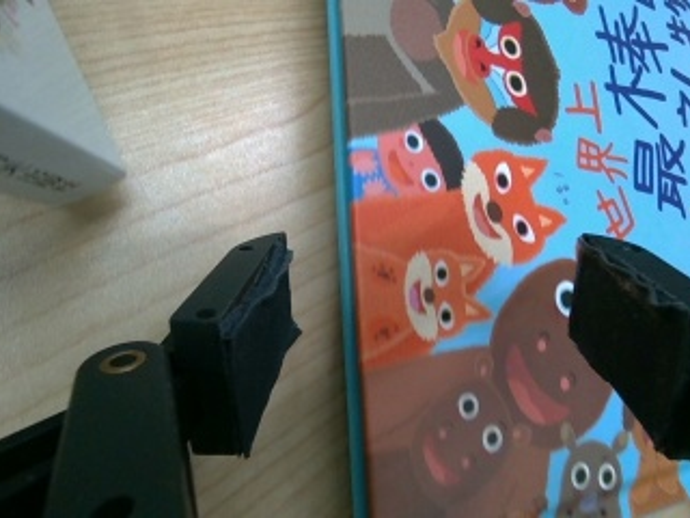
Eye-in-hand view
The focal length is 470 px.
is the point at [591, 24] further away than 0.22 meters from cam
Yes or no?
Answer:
no
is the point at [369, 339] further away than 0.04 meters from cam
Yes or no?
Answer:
yes
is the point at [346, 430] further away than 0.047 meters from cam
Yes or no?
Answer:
yes
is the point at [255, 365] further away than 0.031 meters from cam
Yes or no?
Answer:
yes
